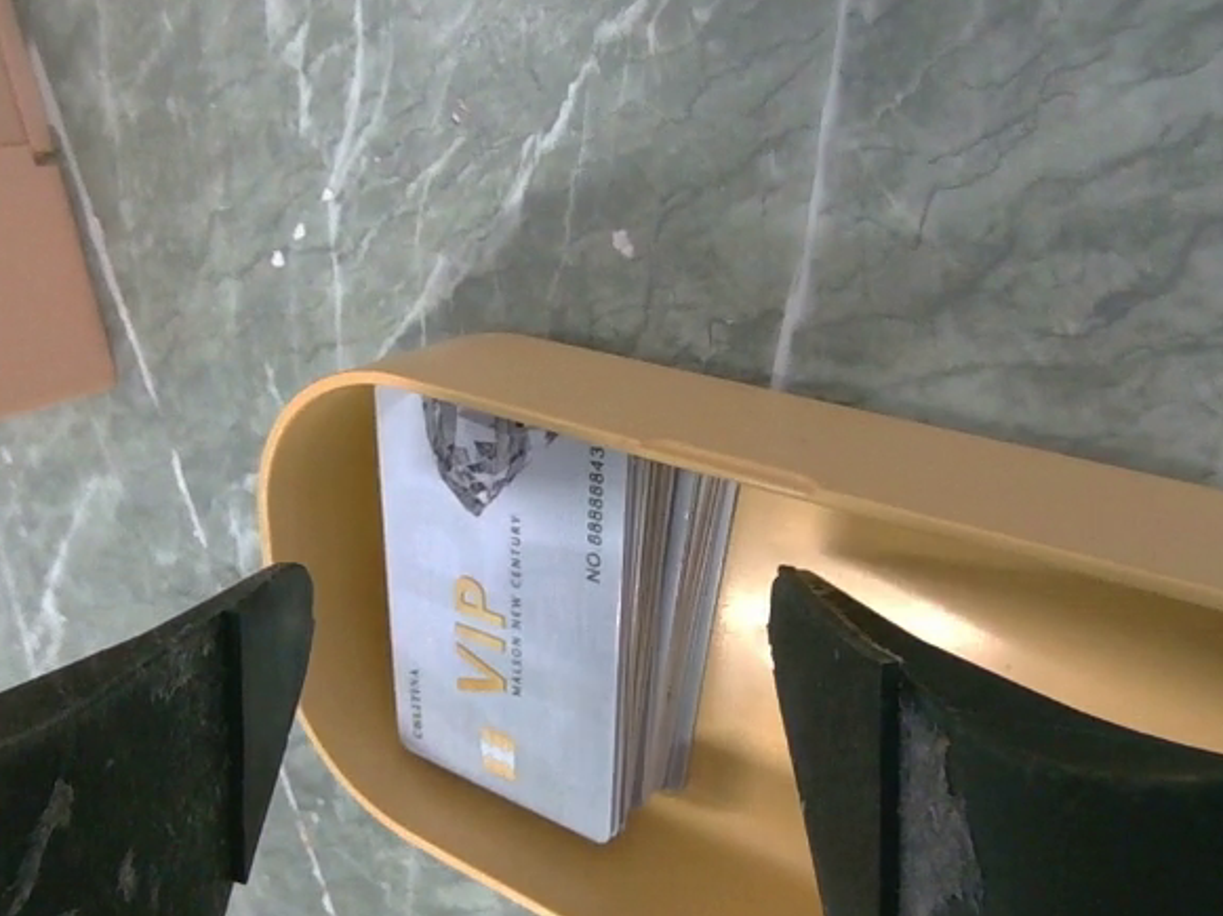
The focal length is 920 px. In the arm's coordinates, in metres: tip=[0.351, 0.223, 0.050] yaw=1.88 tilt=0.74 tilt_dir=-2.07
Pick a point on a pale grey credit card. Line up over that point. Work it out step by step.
Pale grey credit card: at (504, 493)
Spot straight below the gripper: (570, 566)
Offset right in the image ≈ -0.013 m
Offset up in the image ≈ 0.012 m
Image right, in the arm's axes = (cos(yaw), sin(yaw)) = (cos(1.88), sin(1.88)) = (-0.304, 0.953)
Image up, in the arm's axes = (-sin(yaw), cos(yaw)) = (-0.953, -0.304)
Move = offset right * image right + offset up * image up = -0.013 * (-0.304, 0.953) + 0.012 * (-0.953, -0.304) = (-0.007, -0.016) m
New position = tip + move = (0.351, 0.223) + (-0.007, -0.016) = (0.344, 0.207) m
Length of the move = sqrt((-0.007)^2 + (-0.016)^2) = 0.017 m
Lined up already (within 0.02 m)? 0.017 < 0.02, so yes
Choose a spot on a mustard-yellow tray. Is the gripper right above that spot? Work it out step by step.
Mustard-yellow tray: at (908, 521)
Spot straight below the gripper: (570, 566)
Offset right in the image ≈ 0.056 m
Offset up in the image ≈ 0.025 m
Image right, in the arm's axes = (cos(yaw), sin(yaw)) = (cos(1.88), sin(1.88)) = (-0.304, 0.953)
Image up, in the arm's axes = (-sin(yaw), cos(yaw)) = (-0.953, -0.304)
Move = offset right * image right + offset up * image up = 0.056 * (-0.304, 0.953) + 0.025 * (-0.953, -0.304) = (-0.041, 0.046) m
New position = tip + move = (0.351, 0.223) + (-0.041, 0.046) = (0.310, 0.269) m
Length of the move = sqrt((-0.041)^2 + 0.046^2) = 0.062 m
Lined up (within 0.02 m)? 0.062 >= 0.02, so no
